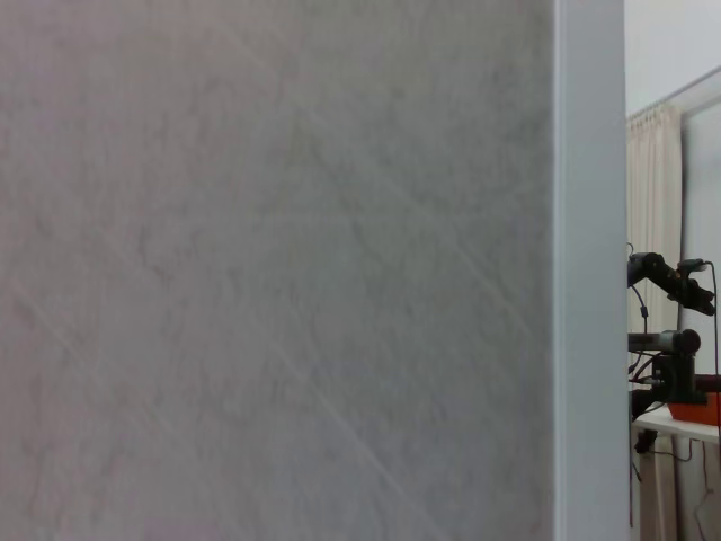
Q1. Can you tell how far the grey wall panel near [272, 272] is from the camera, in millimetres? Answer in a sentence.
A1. The distance from the camera to the grey wall panel near [272, 272] comes out to 498 millimeters.

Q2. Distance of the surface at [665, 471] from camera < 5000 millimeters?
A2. yes

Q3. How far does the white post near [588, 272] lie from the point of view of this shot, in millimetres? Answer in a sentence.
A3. The white post near [588, 272] sits 535 millimeters from the camera.

